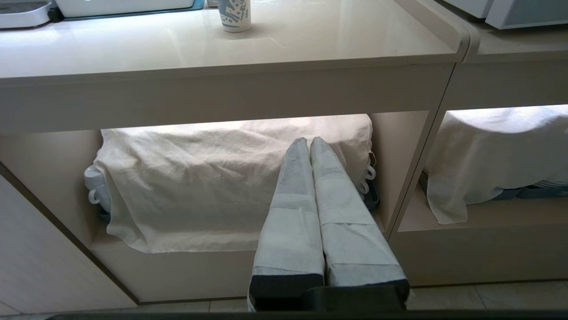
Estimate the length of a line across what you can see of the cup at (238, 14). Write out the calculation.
Real span ≈ 5.3 cm
Endpoints: (220, 16), (250, 14)
Apparent span = √((250 − 220)² + (16 − 14)²) = 30 px
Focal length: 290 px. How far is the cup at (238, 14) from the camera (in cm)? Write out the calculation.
Depth = focal length × real span ÷ apparent span = 290 × 5.3 ÷ 30 = 51.2 cm
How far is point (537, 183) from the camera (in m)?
0.816
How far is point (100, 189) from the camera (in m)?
0.739
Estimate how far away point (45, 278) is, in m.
0.840
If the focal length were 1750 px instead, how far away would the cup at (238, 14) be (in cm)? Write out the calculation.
Depth = focal length × real span ÷ apparent span = 1750 × 5.3 ÷ 30 = 309.2 cm
